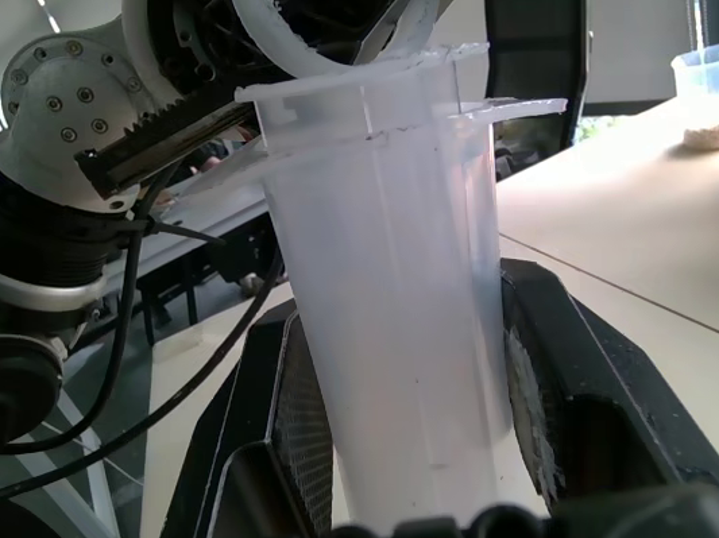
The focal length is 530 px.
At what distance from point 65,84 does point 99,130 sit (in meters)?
0.019

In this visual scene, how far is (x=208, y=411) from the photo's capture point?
6.7 centimetres

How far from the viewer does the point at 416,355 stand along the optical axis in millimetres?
78

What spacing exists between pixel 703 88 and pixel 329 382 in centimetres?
60.9

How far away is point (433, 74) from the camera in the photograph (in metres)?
0.069

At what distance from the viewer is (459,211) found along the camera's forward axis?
7.4 cm

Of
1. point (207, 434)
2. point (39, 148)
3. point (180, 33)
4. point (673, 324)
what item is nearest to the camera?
point (207, 434)

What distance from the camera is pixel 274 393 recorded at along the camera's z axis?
6.8 cm

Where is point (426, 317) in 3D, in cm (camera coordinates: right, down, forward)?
(1.0, 0.7, 7.7)

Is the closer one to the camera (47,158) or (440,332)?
(440,332)

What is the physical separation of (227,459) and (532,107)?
7.0 centimetres

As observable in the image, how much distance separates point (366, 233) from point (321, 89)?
2.0 centimetres

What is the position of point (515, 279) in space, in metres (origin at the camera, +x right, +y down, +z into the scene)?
(0.023, 0.002, 0.080)

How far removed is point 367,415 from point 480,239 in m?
0.032

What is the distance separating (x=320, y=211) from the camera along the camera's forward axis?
7.4 centimetres

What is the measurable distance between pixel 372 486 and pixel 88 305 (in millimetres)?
208

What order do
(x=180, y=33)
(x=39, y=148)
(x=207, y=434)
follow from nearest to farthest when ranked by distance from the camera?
1. (x=207, y=434)
2. (x=180, y=33)
3. (x=39, y=148)

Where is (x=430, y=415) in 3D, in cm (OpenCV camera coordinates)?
(1.1, 2.3, 8.2)

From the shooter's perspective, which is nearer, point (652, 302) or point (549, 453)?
point (549, 453)

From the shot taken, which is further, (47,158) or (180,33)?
(47,158)

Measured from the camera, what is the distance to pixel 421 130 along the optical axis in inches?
2.78

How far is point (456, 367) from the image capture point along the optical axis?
3.14 inches

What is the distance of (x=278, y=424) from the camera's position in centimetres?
6.4
